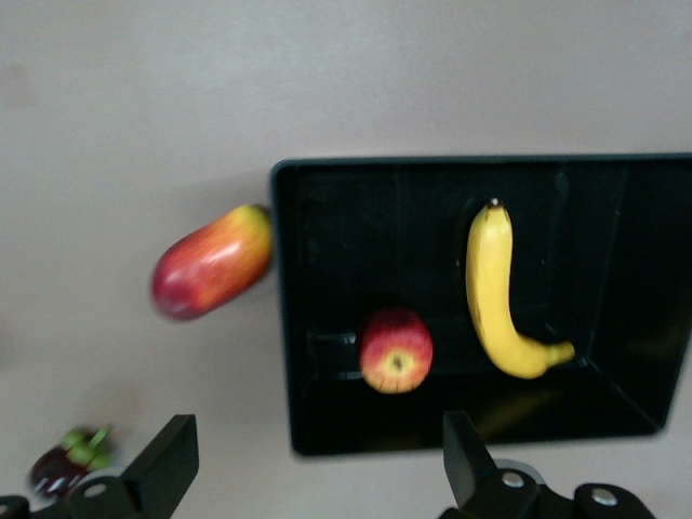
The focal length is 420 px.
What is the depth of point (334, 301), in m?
0.407
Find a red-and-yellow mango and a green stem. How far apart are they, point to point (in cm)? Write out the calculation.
Red-and-yellow mango: pixel (210, 263), depth ~ 32.8 cm
Green stem: pixel (67, 460), depth ~ 39.9 cm
Offset across the image ~ 24.9 cm
Depth offset = 39.9 - 32.8 = 7.1 cm
Distance = sqrt(offset across the image**2 + depth offset**2) = sqrt(24.9**2 + 7.1**2) = 25.9 cm
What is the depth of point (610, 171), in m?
0.380
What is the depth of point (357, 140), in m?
0.356
